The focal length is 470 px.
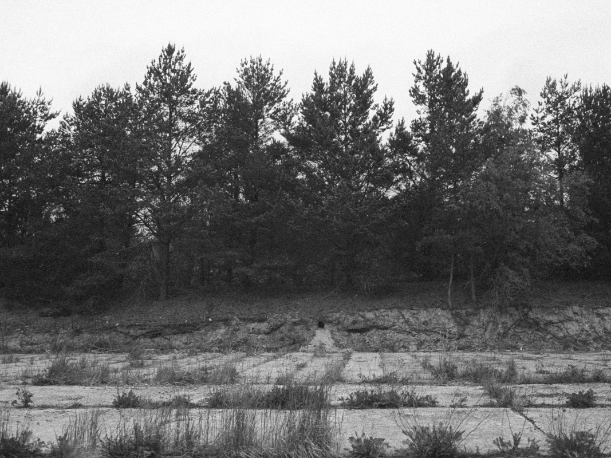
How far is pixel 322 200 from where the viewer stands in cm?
2399

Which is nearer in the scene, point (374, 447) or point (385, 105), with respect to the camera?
point (374, 447)

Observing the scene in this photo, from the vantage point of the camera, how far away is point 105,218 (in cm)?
2495

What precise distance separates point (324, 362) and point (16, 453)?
10.1 meters

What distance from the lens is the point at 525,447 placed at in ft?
13.3

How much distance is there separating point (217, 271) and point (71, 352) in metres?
12.7

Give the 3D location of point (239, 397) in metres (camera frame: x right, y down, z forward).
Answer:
(-0.71, 1.82, 5.12)

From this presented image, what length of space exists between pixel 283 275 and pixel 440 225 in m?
8.40

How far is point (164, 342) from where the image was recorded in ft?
71.9

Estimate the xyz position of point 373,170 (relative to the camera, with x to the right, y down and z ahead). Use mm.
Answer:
(3513, -2997, 24300)

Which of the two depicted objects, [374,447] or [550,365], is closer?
[374,447]

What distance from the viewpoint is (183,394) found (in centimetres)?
677

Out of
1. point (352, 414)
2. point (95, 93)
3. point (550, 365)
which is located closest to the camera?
point (352, 414)

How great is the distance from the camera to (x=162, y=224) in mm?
24095

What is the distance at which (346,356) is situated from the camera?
1569cm

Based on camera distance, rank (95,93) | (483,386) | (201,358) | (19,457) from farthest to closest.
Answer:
(95,93)
(201,358)
(483,386)
(19,457)

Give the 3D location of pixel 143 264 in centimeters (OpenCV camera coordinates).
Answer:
(-807, 178, 2364)

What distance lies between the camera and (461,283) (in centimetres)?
2460

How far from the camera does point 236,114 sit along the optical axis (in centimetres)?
2589

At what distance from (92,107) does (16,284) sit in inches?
424

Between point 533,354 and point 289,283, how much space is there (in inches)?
511

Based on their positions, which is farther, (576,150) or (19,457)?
(576,150)

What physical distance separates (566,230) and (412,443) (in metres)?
20.4
